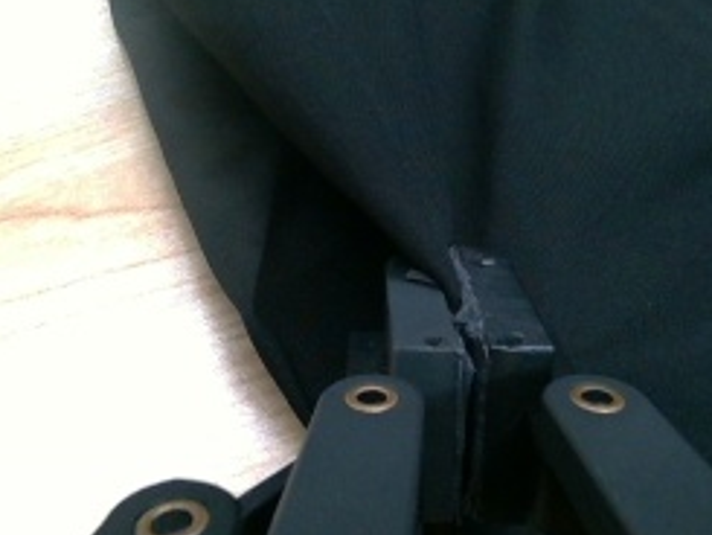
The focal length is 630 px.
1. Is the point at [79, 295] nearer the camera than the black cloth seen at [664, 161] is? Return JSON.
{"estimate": true}
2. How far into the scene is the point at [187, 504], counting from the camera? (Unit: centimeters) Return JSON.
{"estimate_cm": 5.8}
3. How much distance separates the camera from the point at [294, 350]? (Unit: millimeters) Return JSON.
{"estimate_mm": 98}
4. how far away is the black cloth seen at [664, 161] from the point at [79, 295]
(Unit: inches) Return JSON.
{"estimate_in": 4.9}
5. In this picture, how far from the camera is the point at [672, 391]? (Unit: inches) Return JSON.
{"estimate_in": 4.5}
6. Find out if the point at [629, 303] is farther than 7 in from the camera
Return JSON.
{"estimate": false}
